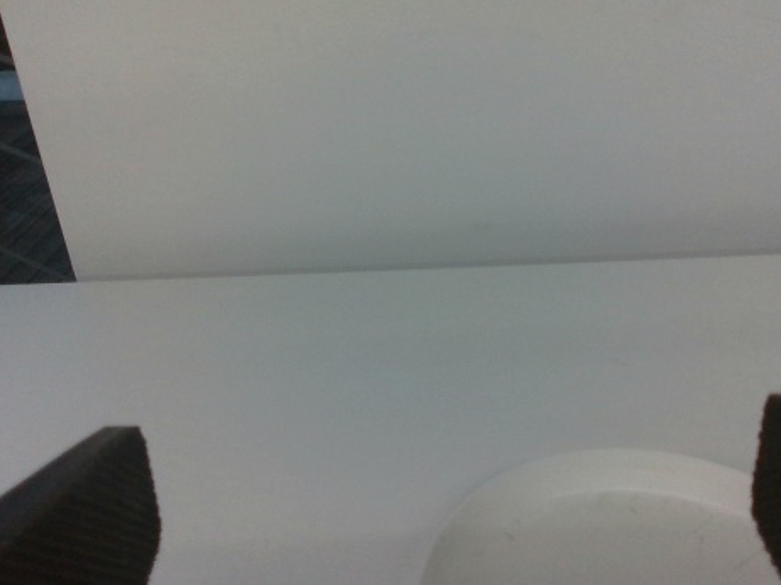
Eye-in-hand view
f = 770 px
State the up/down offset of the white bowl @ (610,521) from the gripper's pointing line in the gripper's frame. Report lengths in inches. 6.1 inches down
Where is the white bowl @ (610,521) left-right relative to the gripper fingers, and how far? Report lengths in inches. 3.2 inches to the right
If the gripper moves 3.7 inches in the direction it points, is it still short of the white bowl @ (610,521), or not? yes
